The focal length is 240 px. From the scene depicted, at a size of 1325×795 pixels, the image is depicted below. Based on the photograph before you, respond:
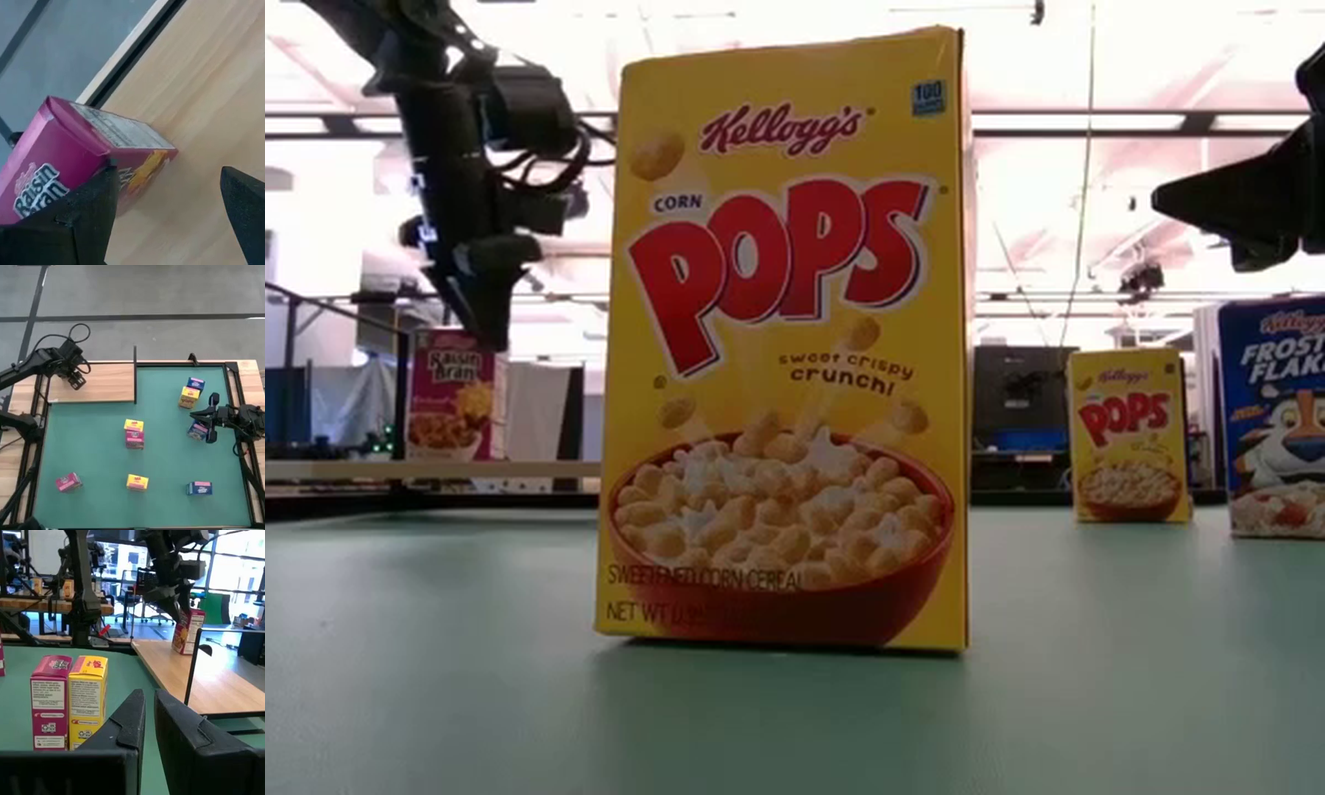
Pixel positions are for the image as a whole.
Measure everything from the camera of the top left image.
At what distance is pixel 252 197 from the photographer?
0.076 meters

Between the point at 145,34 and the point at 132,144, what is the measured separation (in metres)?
0.174

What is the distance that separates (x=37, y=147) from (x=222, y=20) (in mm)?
183

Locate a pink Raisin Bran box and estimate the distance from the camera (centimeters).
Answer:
(51, 173), 10.4 centimeters

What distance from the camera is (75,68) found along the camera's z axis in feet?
4.622

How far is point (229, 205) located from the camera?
9.4 cm

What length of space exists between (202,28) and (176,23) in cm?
2.3

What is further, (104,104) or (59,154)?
(104,104)

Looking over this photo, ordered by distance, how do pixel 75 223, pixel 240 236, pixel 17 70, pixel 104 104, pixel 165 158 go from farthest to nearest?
pixel 17 70 > pixel 104 104 > pixel 165 158 > pixel 240 236 > pixel 75 223

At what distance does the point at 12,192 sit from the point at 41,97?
1497mm

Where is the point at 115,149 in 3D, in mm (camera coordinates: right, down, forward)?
(-7, 8, 108)

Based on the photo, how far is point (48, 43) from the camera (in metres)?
1.487

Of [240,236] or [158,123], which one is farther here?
[158,123]

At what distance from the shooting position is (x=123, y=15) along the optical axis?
1305 mm

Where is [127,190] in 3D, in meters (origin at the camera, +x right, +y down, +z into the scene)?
(-0.003, 0.039, 0.161)

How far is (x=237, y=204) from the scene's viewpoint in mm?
86

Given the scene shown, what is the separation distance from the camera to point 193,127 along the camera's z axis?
0.207m

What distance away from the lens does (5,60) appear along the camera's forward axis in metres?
1.619
